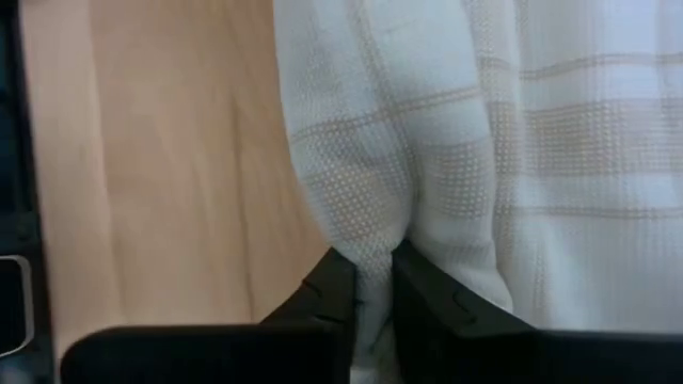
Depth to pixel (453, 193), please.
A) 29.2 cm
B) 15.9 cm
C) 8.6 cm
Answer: C
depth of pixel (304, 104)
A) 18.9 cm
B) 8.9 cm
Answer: B
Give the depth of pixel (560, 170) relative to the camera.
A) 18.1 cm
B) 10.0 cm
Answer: B
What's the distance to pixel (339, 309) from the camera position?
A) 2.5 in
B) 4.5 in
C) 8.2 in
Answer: A
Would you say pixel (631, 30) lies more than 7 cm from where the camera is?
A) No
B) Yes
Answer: B
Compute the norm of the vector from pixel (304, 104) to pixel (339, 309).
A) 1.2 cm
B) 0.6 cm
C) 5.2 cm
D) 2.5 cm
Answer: C
